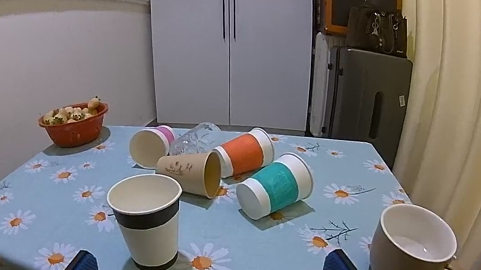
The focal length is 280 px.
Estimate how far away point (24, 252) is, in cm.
31.3
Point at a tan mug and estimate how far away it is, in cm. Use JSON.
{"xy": [414, 245], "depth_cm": 27.3}
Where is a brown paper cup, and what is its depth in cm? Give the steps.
Location: (197, 172)
Edge pixels: (187, 154), (191, 193)
Span in the image = sqrt((191 - 187)**2 + (193 - 154)**2) = 39 px
True span ~ 5.8 cm
Depth = focal length * true span / span in the image = 280 * 5.8 / 39 = 41.6 cm
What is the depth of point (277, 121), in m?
1.762
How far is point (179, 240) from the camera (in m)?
0.349
